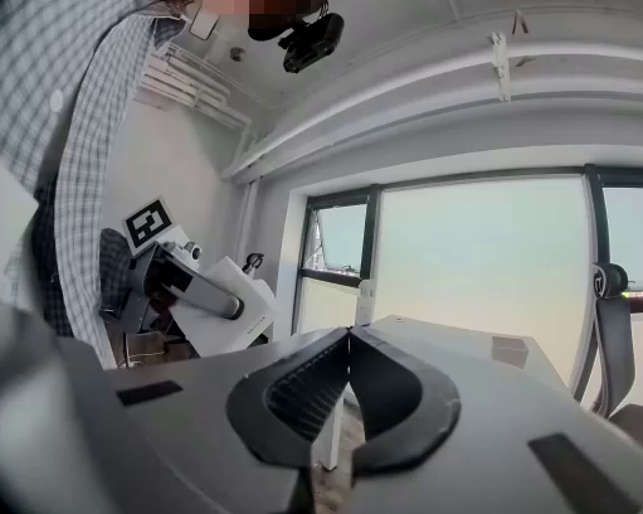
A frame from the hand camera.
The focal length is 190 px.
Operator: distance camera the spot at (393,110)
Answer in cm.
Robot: Looks like 86.3 centimetres.
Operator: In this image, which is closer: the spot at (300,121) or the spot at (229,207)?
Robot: I'd say the spot at (300,121).
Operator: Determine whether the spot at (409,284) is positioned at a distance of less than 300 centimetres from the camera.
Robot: Yes.
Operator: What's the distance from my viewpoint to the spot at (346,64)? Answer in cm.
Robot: That's 145.0 centimetres.
